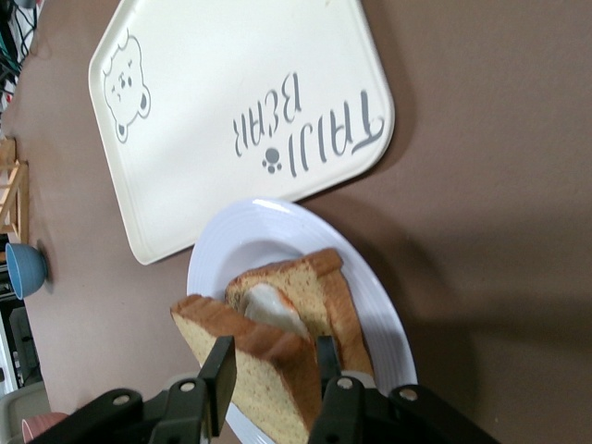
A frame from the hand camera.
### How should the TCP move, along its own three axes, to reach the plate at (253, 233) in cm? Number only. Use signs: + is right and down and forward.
-2.0, -4.1, 9.9

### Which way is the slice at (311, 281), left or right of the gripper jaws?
right

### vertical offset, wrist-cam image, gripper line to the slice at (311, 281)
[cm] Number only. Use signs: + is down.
-2.3

